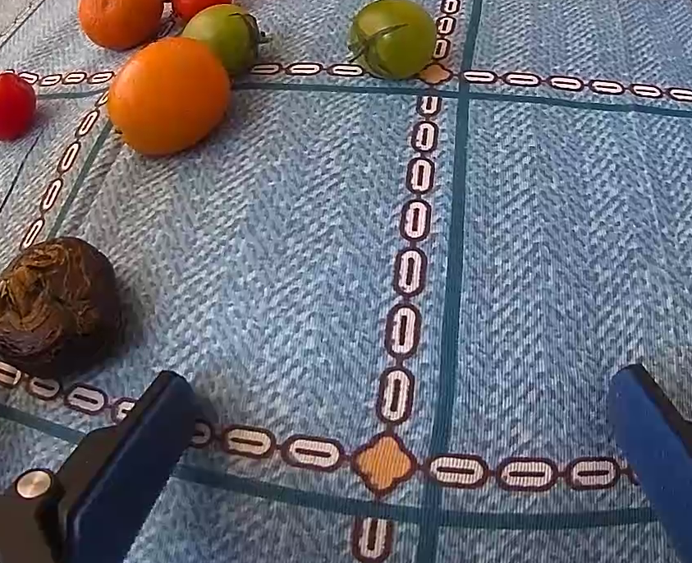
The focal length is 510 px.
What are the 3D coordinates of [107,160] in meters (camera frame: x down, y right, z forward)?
(-0.039, -0.083, 0.158)

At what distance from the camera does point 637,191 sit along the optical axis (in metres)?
0.129

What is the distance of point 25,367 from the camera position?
0.367 feet

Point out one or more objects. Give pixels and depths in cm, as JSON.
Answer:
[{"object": "blue checked tablecloth", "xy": [570, 223], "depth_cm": 12.7}, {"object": "brown rough fruit", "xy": [55, 307], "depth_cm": 11.0}]

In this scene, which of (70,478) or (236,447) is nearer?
(70,478)

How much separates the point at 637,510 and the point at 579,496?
0.047 feet

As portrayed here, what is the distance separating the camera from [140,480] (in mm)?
84

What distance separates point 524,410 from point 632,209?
0.222 feet

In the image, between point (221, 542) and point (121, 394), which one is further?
point (121, 394)

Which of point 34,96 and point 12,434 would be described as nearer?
point 12,434

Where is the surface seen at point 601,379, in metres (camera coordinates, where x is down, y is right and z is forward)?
(0.024, 0.059, 0.106)

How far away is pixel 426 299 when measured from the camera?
12.3 cm

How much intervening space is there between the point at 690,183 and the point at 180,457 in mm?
159

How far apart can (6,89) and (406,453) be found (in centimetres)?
19.6

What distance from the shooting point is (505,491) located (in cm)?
9.8

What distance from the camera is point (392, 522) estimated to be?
0.319ft

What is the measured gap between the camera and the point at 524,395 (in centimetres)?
10.8

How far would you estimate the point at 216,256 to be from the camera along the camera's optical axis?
0.135m
